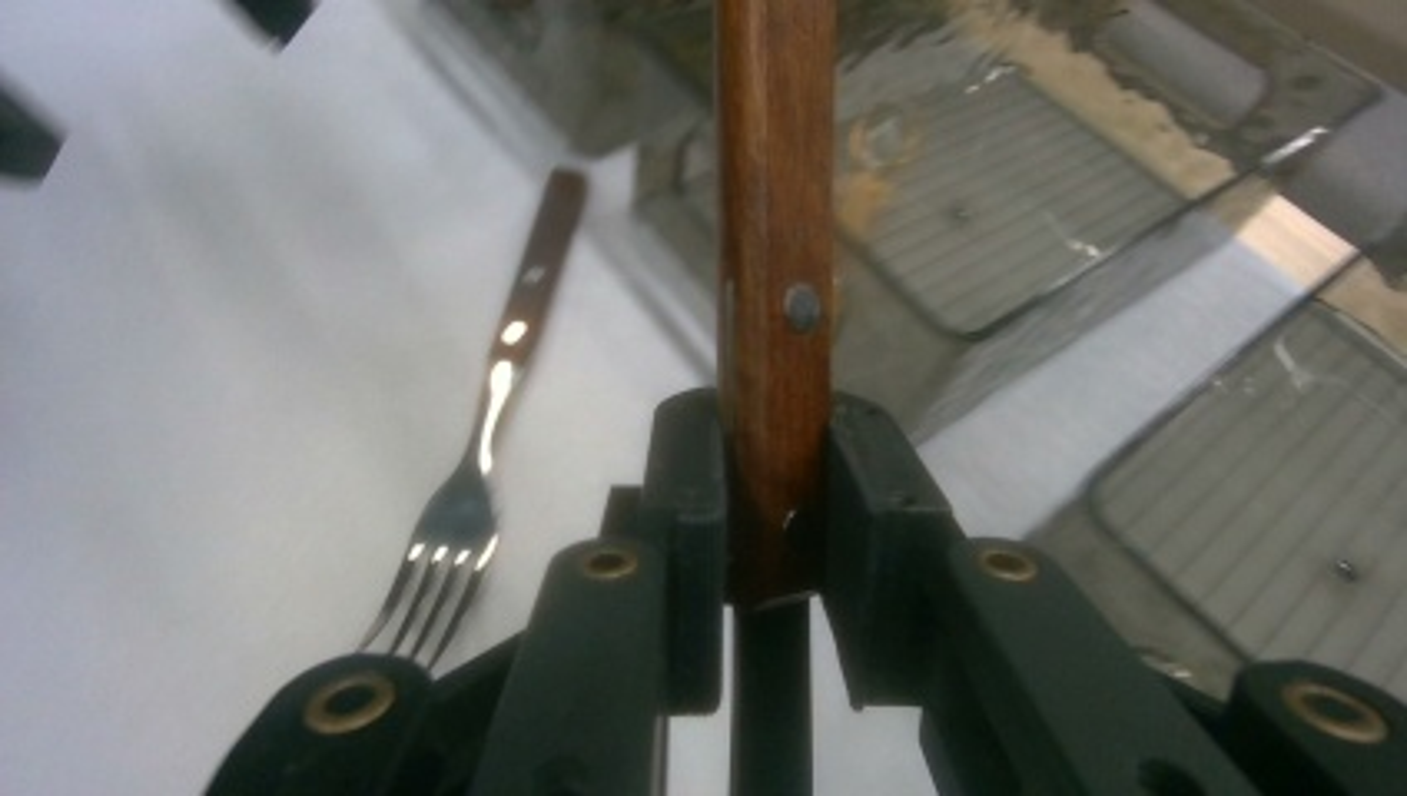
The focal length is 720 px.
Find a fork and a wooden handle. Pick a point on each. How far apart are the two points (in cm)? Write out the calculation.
Fork: pixel (452, 545), depth ≈ 21.2 cm
Wooden handle: pixel (774, 38), depth ≈ 7.9 cm
Offset in the image plane ≈ 11.6 cm
Depth offset = 21.2 - 7.9 = 13.3 cm
Straight-line distance = sqrt(offset in the image plane^2 + depth offset^2) = sqrt(11.6^2 + 13.3^2) = 17.6 cm
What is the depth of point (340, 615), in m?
0.198
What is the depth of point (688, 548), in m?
0.073
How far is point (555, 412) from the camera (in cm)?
24.2
